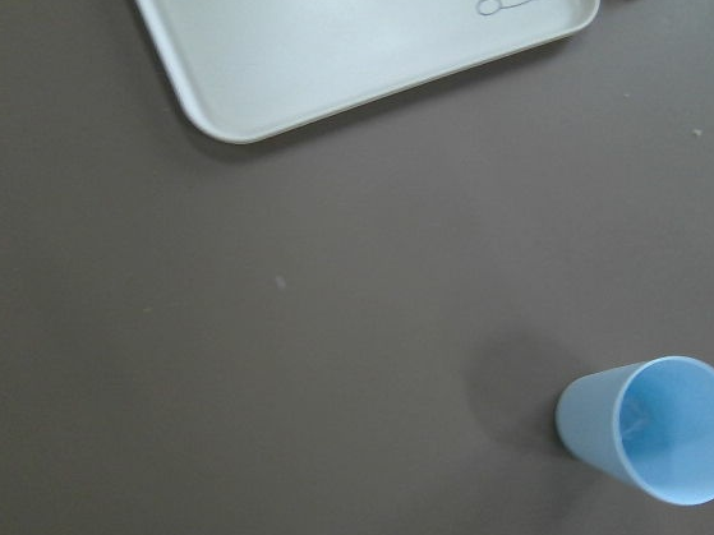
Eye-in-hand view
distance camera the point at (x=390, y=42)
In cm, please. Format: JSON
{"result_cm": 40.4}
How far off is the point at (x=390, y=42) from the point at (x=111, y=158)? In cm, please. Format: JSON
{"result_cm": 19.6}
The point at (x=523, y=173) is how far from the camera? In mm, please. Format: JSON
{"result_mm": 405}
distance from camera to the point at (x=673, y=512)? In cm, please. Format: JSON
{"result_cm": 37.7}
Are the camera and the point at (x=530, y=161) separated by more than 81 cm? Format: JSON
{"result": false}
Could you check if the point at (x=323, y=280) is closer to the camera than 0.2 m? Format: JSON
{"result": false}
